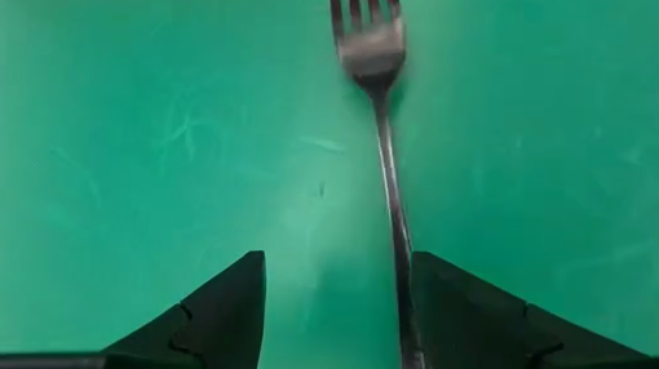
the dark fork @ [384, 129] forward distance from tips along the gripper's axis:
0.06 metres.
lateral correction for the dark fork @ [384, 129]:
Right.
Up or down in image to aim the jaws at the dark fork @ [384, 129]:
Up.
